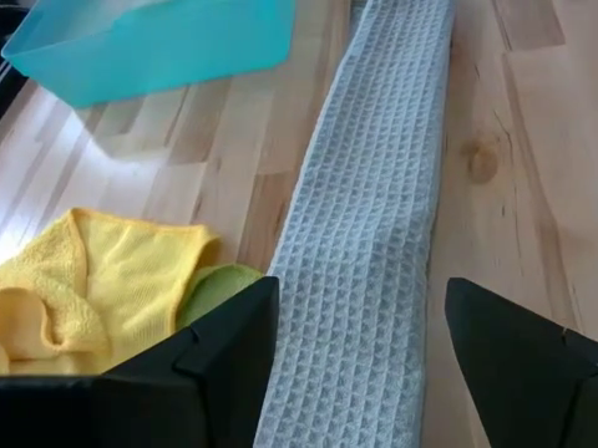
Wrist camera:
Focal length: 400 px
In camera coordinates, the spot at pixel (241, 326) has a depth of 7.4 cm.
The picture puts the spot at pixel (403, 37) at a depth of 29.6 cm.
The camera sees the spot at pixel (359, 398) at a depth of 17.7 cm.
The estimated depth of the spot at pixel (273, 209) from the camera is 27.4 cm.
